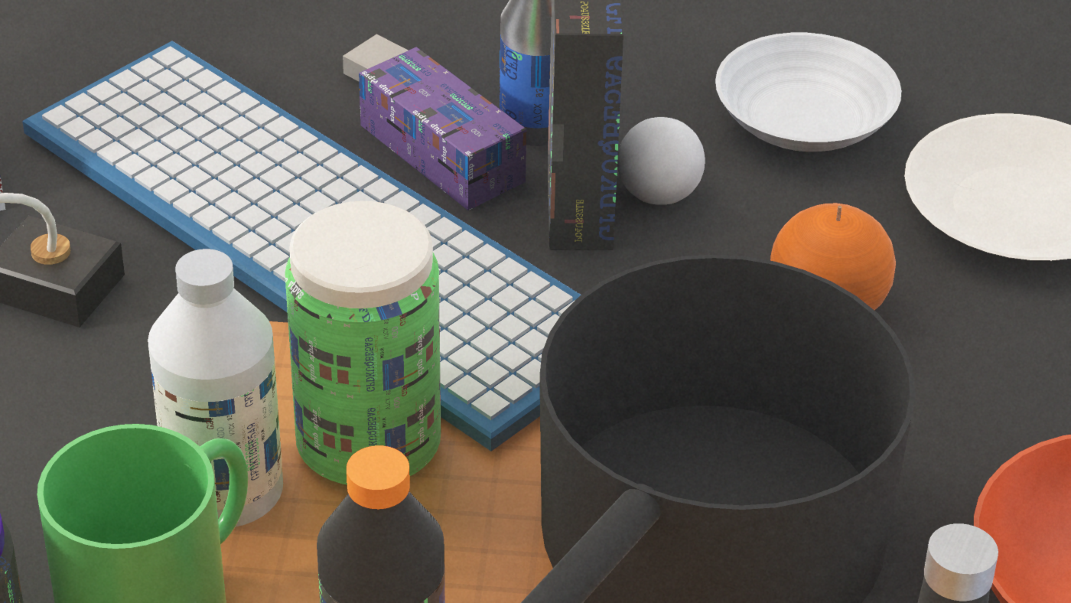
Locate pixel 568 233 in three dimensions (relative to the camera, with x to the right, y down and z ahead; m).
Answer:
(0.021, -0.043, 1.581)

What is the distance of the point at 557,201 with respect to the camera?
156.4 cm

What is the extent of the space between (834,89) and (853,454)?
1.204 feet

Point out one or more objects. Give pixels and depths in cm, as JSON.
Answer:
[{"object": "box", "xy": [443, 128], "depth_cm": 161.2}, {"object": "mug", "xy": [136, 506], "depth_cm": 134.1}]

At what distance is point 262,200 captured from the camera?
5.228 feet

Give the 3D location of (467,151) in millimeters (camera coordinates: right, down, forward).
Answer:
(-43, -95, 1593)

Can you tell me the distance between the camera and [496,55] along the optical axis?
5.746ft

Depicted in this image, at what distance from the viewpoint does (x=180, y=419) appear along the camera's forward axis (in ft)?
4.426

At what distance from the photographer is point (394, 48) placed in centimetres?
172.5

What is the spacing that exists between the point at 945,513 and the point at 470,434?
0.276 m

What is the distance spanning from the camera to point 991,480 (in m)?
1.365

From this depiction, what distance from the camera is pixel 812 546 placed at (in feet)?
4.229

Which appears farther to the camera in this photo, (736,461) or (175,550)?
(736,461)

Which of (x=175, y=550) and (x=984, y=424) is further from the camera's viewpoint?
(x=984, y=424)

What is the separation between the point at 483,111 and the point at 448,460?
11.16 inches

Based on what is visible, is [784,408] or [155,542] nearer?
[155,542]

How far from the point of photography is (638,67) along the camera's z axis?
1.743 meters

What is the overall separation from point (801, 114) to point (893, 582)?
1.398 feet
